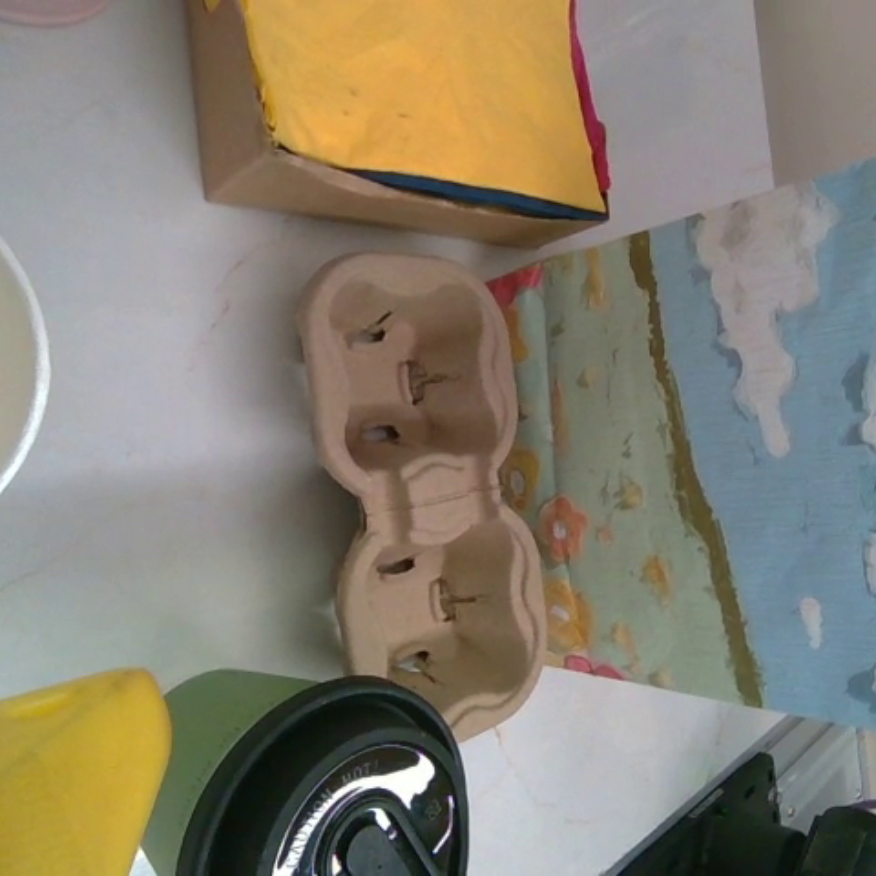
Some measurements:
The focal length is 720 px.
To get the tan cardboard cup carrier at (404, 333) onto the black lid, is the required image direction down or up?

Down

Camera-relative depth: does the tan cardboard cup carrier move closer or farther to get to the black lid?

Closer

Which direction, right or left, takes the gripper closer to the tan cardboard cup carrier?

Left

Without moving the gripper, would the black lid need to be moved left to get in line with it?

No

